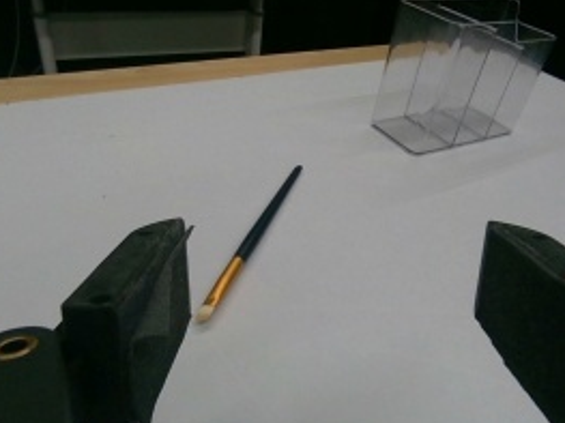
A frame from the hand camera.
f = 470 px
- pixel (495, 9) to pixel (13, 205) straight line (centimeters): 39
- far object pixel (424, 228) vs pixel (319, 267): pixel (424, 228)
- closer to camera (pixel (495, 9) vs pixel (194, 267)): pixel (194, 267)
- sensor-to-pixel (379, 20) distance (centimeters): 155
- depth at the brush at pixel (252, 239) (centimeters): 26
- est. distance the brush at pixel (252, 239) to pixel (196, 378) (centimeters): 9
